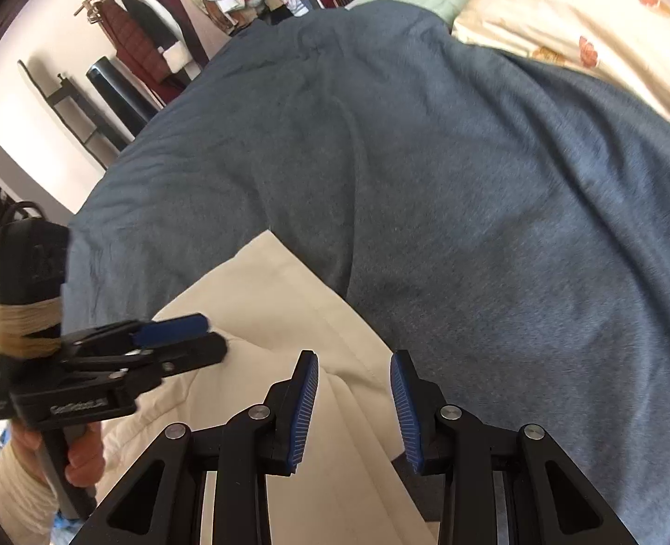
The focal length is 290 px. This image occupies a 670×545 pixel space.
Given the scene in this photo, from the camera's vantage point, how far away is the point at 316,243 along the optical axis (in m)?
0.22

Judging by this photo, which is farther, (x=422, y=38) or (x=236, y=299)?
(x=422, y=38)

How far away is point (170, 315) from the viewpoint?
9.64 inches

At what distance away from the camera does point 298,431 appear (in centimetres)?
7.5

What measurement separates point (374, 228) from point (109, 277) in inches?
18.24

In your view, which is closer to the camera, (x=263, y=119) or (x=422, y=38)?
(x=422, y=38)

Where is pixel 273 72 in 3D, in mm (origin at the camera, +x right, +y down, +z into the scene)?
(-142, -439, 510)

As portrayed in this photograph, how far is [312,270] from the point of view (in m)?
0.21

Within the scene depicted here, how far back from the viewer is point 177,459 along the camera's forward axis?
0.175ft

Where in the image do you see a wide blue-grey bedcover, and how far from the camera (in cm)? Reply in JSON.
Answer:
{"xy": [442, 183], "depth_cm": 19.7}

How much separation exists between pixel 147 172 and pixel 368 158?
0.59 m

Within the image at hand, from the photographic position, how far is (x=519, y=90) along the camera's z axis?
17.5cm

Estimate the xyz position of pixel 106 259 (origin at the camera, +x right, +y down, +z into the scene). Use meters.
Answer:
(-0.452, -0.029, 0.433)

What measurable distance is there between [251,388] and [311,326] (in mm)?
57

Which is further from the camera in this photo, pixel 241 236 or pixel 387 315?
pixel 241 236

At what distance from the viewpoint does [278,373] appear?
167 mm

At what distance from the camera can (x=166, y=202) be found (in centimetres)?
39.9

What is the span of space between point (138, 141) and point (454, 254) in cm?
117.7
